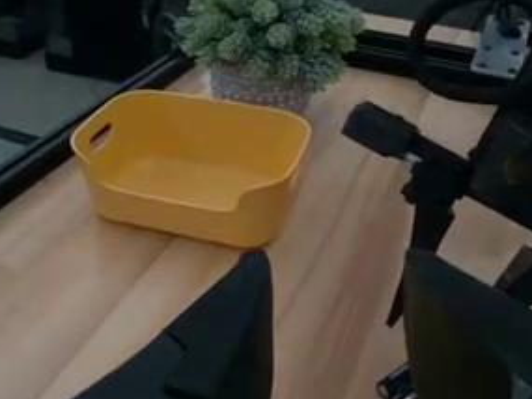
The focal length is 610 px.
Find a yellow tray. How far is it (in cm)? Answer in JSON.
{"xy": [191, 159], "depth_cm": 48.5}
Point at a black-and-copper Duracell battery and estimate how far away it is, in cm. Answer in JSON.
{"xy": [394, 383], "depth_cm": 31.5}
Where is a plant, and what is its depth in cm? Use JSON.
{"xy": [266, 25], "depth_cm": 47.7}
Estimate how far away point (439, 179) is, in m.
0.294
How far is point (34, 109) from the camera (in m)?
2.327
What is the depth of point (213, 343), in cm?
7.1
